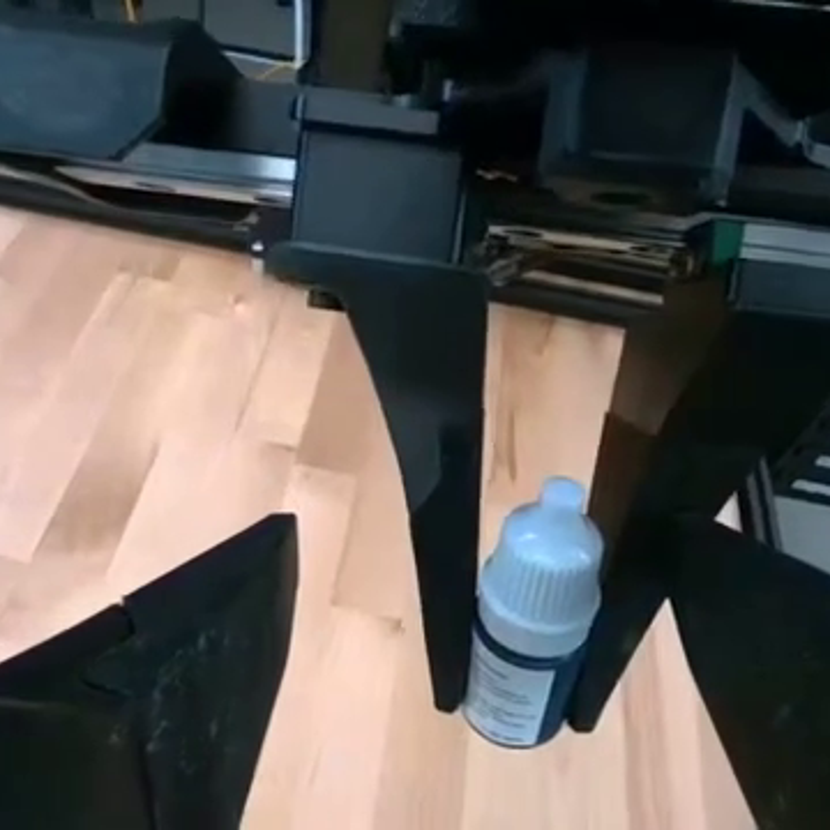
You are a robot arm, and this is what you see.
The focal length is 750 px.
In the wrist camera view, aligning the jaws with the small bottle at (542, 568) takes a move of 0.009 metres right and 0.001 metres down.
